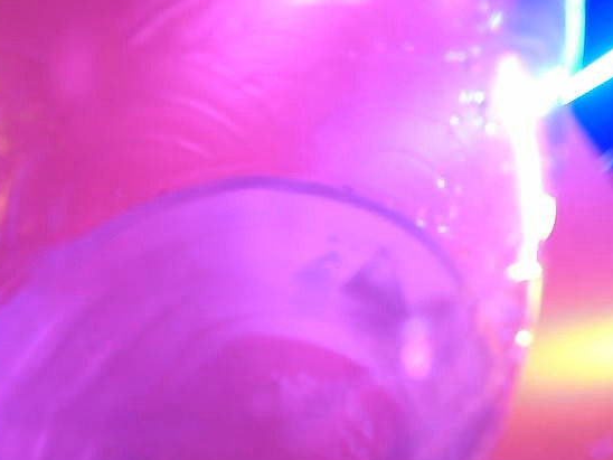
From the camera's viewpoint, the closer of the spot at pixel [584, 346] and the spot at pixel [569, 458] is the spot at pixel [569, 458].
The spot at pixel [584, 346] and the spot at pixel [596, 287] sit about 3.5 inches from each other.
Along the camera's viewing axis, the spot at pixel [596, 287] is 20.3 inches out.
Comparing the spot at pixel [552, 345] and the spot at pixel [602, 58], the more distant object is the spot at pixel [602, 58].
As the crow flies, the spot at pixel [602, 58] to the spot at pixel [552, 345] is 27.4 inches.
